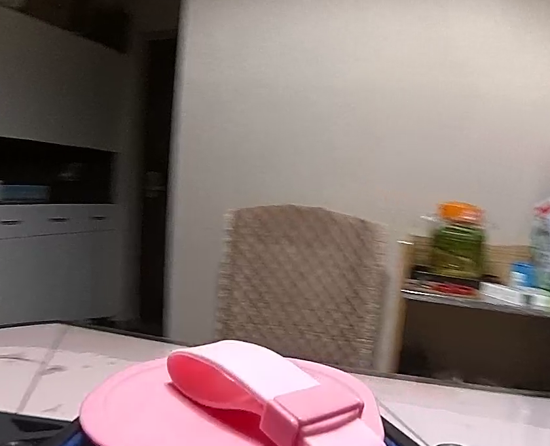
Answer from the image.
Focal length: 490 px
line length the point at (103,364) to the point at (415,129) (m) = 1.04
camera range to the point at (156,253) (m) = 3.14
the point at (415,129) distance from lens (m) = 1.29
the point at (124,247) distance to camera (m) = 3.17
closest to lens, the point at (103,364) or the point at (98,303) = point at (103,364)
